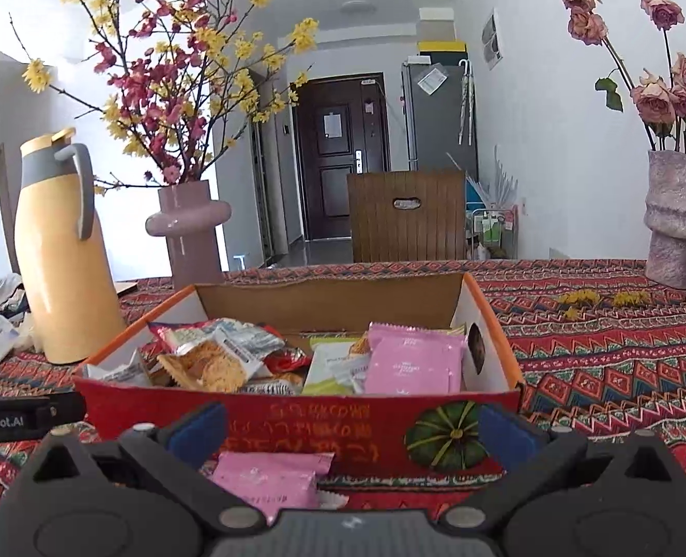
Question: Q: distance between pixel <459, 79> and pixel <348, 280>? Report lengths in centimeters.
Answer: Roughly 297.1 cm in a straight line.

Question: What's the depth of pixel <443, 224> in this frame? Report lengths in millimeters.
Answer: Its depth is about 1221 mm.

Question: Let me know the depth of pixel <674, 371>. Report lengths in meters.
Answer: Close to 0.273 m.

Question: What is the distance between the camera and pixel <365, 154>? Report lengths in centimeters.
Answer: Estimated at 471.5 cm.

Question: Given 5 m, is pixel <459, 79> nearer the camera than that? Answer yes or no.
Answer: yes

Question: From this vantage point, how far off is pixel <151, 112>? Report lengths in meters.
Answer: Approximately 0.444 m.

